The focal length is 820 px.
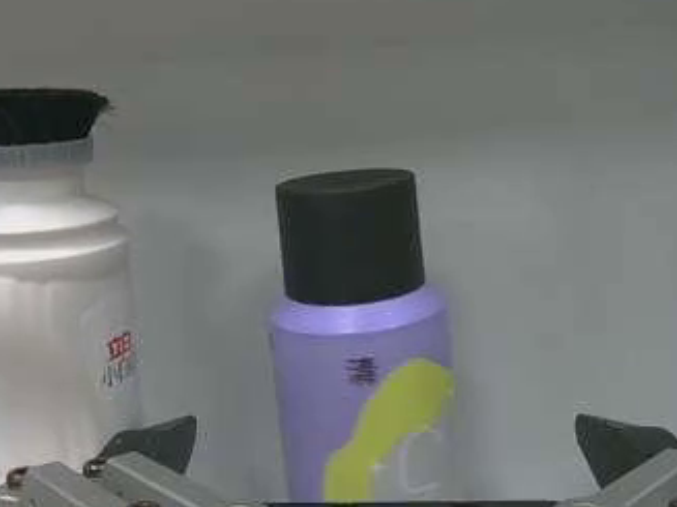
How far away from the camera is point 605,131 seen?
0.238 metres

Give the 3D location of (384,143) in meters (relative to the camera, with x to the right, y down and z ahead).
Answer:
(0.013, -0.032, 0.238)

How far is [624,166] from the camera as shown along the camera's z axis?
0.240 metres

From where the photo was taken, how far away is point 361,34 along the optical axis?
9.08 inches

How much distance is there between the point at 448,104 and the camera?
0.236 m

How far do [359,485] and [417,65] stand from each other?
0.388 ft

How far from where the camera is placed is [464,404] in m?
0.254

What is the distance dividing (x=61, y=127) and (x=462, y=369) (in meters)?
0.140

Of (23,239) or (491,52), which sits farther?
(491,52)

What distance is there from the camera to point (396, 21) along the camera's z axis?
0.754 feet

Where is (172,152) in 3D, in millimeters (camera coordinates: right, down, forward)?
(-48, -30, 238)

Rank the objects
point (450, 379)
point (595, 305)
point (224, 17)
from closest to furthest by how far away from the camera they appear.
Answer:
point (450, 379), point (224, 17), point (595, 305)

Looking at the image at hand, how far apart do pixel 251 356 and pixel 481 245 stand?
0.256ft

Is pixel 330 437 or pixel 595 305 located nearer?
pixel 330 437

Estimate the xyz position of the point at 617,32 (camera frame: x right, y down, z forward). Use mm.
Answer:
(80, -64, 232)

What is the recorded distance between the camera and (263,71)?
23.3 centimetres

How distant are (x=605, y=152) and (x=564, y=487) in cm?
10.7

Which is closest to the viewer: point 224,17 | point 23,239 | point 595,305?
point 23,239

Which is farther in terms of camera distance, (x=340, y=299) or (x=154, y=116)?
(x=154, y=116)

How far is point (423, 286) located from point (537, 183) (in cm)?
6.7

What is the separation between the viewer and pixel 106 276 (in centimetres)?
18.3

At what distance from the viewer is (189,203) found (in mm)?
241

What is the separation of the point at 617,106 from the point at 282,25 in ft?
0.329
